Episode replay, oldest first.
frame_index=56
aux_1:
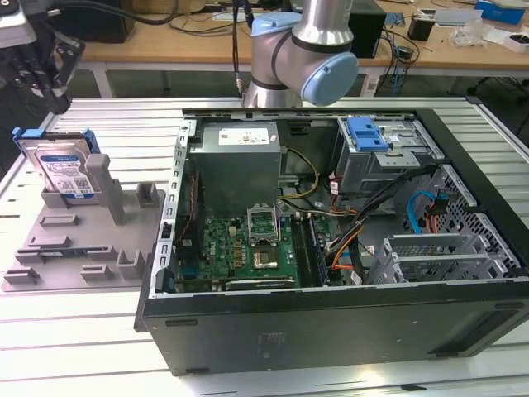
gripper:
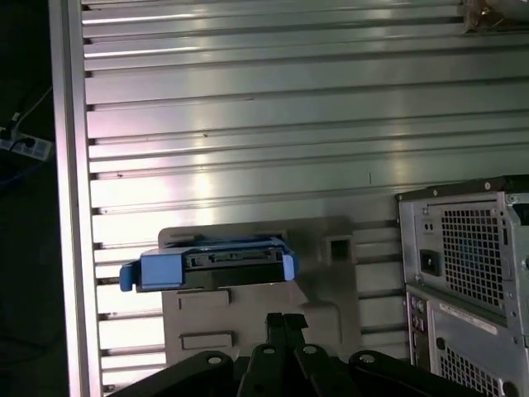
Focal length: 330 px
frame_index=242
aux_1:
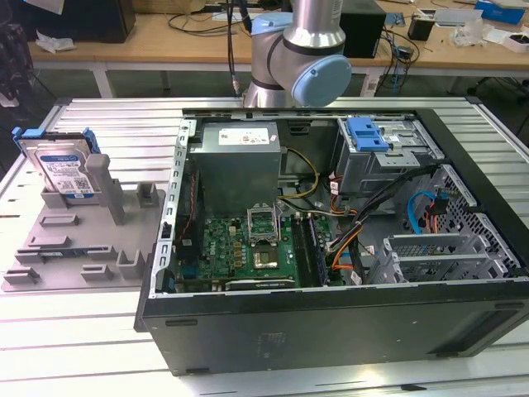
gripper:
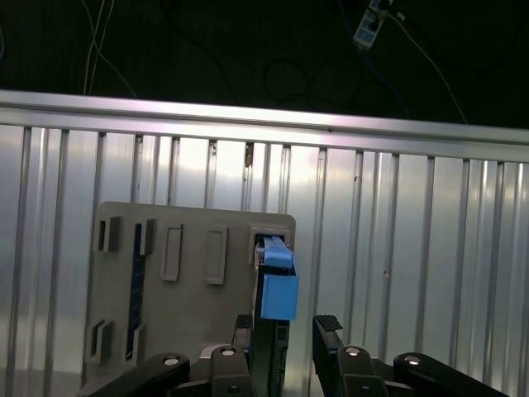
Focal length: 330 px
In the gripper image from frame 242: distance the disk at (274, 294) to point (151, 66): 121.5 cm.
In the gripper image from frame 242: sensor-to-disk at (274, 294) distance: 19.4 cm.
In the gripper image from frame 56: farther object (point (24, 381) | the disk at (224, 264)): Point (24, 381).
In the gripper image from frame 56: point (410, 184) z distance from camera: 38.1 cm.
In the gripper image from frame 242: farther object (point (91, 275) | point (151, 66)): Point (151, 66).
